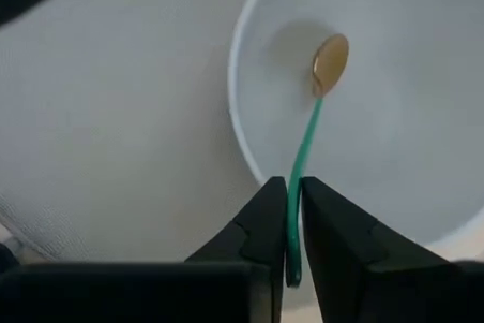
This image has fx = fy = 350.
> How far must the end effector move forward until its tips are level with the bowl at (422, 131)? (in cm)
Looks like 11.3 centimeters.
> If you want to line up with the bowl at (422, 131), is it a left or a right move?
Right, as far as I can tell.
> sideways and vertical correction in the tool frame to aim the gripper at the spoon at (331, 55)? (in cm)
It's 3.3 centimeters to the right and 2.7 centimeters up in the gripper's frame.
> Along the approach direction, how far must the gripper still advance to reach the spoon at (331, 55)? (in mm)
128 millimeters in the pointing direction.
